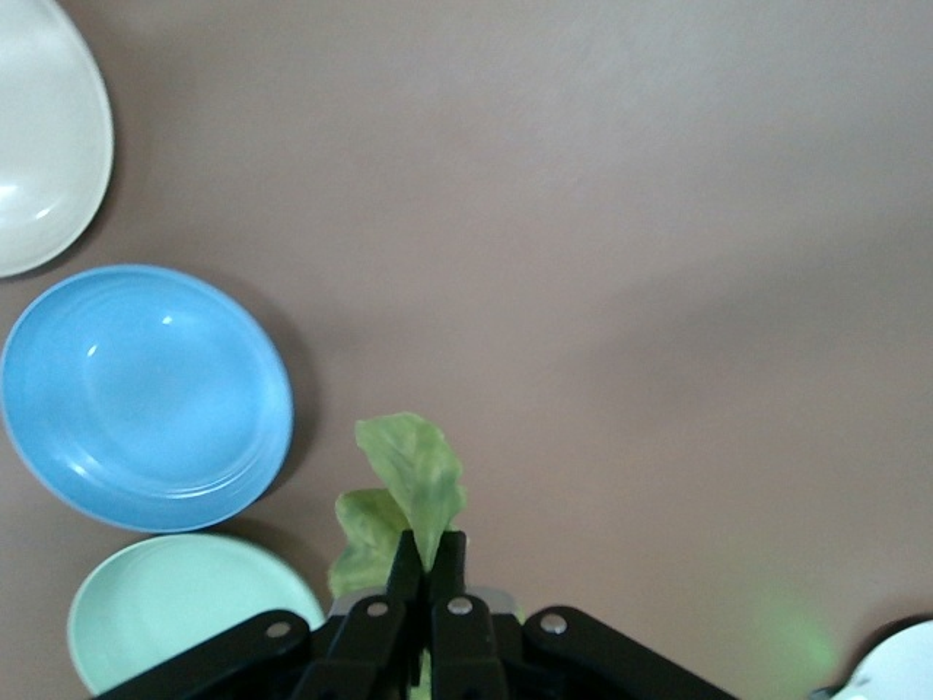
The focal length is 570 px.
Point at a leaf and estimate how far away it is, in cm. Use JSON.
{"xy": [406, 448], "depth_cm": 16.7}
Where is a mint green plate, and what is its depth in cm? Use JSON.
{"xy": [169, 591], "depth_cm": 45.3}
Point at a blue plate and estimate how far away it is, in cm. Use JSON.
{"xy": [147, 393], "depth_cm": 40.6}
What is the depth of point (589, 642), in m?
0.10
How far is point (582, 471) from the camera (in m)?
0.45
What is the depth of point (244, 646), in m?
0.10
